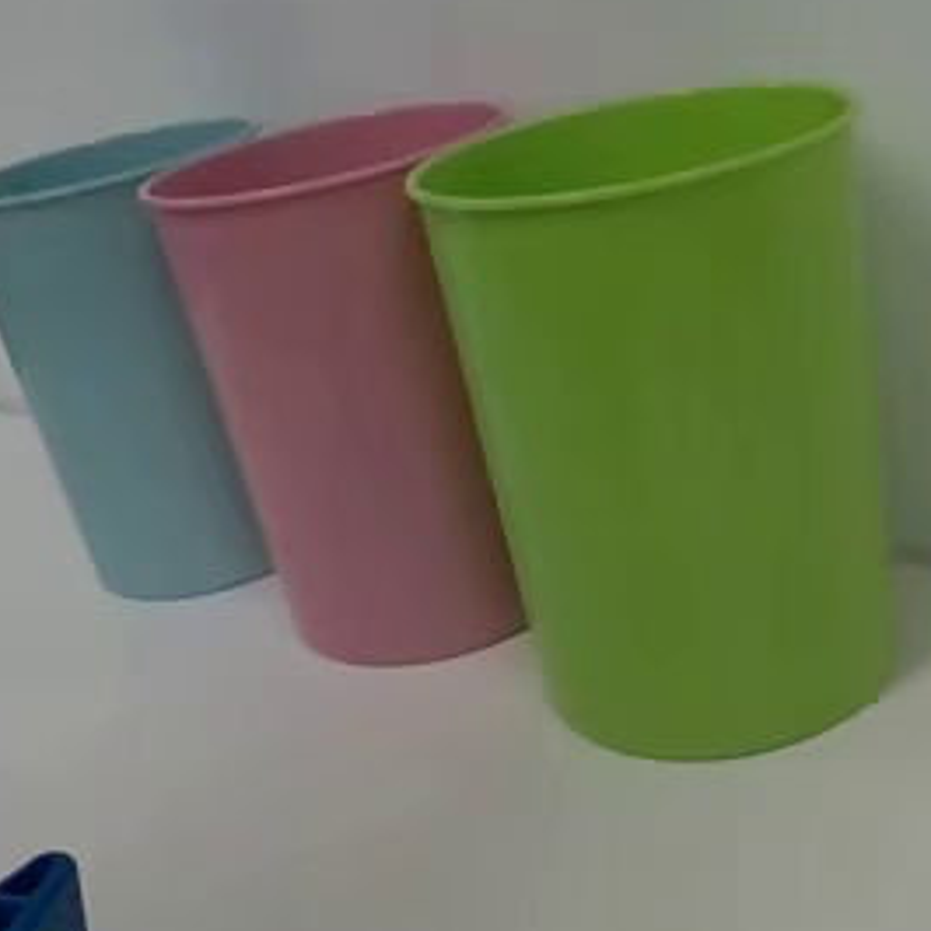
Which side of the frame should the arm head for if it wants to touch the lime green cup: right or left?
right
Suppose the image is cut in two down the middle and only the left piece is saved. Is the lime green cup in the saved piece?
no
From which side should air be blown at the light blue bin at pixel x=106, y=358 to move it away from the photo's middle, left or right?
right
